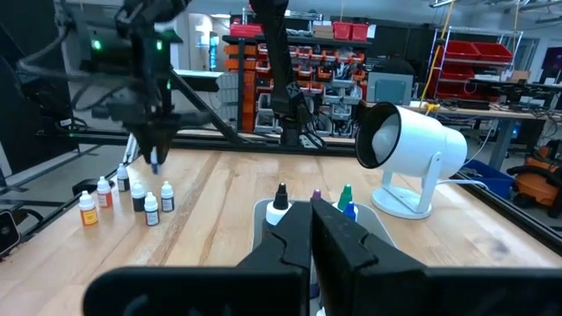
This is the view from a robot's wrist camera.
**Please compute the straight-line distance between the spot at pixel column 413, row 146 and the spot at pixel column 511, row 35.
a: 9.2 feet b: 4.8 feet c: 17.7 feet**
c

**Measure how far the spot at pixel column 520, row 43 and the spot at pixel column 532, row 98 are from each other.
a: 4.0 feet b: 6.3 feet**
b

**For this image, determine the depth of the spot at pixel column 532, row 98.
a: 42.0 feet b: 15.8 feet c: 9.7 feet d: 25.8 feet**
c

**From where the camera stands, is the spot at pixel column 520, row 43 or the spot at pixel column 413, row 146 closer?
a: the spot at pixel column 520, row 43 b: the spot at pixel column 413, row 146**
b

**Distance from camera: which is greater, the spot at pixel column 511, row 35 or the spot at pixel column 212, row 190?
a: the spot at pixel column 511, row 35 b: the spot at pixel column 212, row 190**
a

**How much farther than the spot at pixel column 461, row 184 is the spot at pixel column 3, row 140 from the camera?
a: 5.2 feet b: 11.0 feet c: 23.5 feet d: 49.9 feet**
a

